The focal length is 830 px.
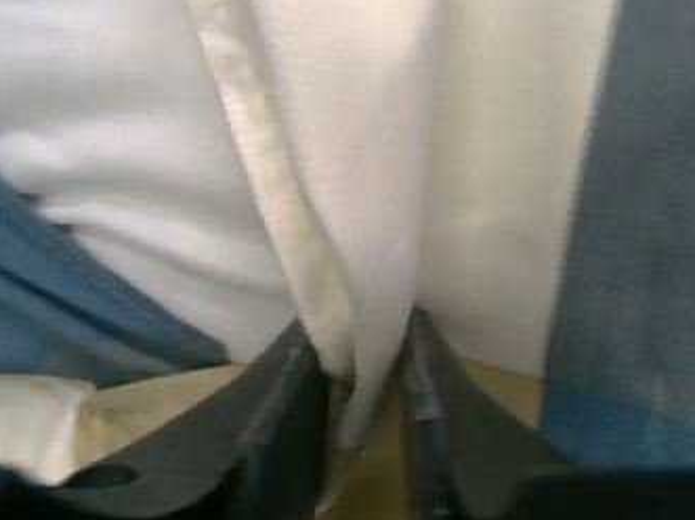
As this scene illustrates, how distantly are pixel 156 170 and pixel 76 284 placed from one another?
3.6cm

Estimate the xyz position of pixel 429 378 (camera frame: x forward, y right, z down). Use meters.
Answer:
(0.107, 0.011, 0.015)

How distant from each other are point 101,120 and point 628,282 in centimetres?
10.2

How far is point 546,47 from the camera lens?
0.427 feet

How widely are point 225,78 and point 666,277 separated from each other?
81 mm

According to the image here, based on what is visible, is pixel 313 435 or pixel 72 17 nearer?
pixel 313 435

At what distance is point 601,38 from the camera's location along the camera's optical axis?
0.415ft

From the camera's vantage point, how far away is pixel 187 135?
5.95 inches

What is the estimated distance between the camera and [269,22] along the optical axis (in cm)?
12.0

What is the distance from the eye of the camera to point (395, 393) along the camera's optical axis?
14.5 cm

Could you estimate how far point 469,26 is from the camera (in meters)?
0.132

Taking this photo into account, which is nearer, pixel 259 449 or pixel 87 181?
pixel 259 449

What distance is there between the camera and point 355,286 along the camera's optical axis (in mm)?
131

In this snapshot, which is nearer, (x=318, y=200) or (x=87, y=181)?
(x=318, y=200)

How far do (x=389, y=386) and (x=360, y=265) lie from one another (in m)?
0.025

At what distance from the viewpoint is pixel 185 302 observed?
17.0 centimetres

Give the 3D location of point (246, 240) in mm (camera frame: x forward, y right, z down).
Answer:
(155, -19, -4)

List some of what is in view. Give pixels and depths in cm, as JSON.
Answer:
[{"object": "pillowcase", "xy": [360, 38], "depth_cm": 12.1}]
